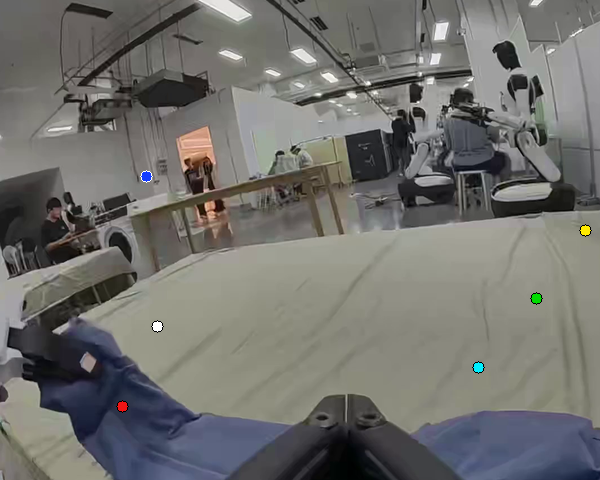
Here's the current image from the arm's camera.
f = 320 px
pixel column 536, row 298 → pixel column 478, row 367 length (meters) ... 0.220
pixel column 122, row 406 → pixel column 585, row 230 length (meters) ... 1.115
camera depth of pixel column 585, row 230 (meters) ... 0.665
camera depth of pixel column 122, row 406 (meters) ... 0.313
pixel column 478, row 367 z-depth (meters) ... 0.338
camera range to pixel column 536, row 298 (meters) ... 0.443
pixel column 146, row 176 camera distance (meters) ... 7.706
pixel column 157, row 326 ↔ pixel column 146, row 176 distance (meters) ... 8.090
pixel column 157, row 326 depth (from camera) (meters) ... 0.739
